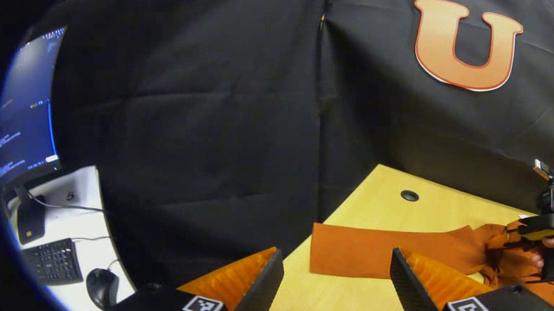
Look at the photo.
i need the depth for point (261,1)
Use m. 0.505 m.
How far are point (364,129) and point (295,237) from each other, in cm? 52.7 cm.
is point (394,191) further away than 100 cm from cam No.
